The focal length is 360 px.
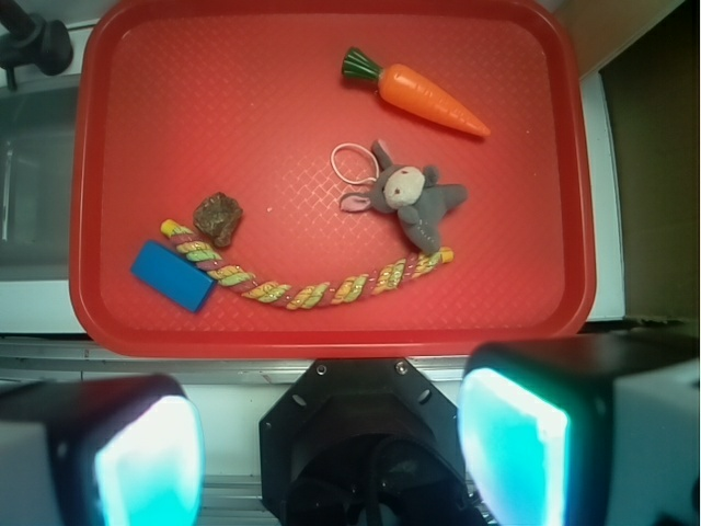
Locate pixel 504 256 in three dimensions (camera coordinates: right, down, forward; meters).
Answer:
(0.137, -0.009, 0.286)

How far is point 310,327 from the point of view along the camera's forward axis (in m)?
0.280

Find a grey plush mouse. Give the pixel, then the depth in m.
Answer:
(413,202), 0.254 m

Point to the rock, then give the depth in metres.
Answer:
[219,217], 0.259 metres

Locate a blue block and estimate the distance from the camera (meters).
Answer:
(172, 276), 0.269 meters

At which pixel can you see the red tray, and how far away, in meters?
[219, 98], 0.291 meters

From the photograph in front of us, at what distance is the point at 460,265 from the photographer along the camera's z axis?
0.935 ft

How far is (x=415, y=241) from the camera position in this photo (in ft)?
0.860

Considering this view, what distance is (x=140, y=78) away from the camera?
11.45 inches

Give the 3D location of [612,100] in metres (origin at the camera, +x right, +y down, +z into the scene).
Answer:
(0.249, -0.150, 0.297)

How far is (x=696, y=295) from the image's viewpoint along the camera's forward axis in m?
0.238

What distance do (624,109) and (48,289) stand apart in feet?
1.676

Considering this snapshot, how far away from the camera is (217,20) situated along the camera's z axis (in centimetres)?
29.5

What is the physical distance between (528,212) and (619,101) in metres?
0.136

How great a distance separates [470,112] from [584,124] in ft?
0.327

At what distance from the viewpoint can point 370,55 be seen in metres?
0.294

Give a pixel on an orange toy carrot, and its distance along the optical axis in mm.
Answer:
(422, 95), 272 mm

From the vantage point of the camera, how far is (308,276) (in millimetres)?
283

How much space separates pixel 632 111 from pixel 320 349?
326mm

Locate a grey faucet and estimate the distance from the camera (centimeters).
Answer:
(32, 39), 25.2 centimeters
